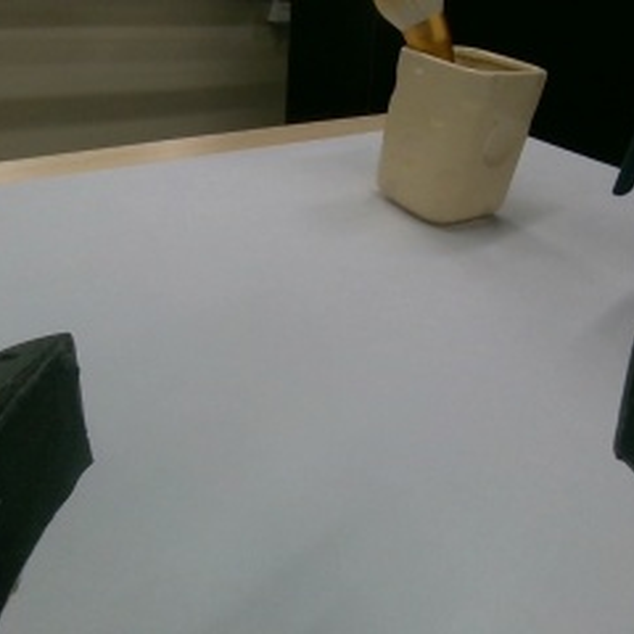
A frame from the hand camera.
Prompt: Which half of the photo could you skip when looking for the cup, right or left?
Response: Left

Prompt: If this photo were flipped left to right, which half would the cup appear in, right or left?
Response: Left

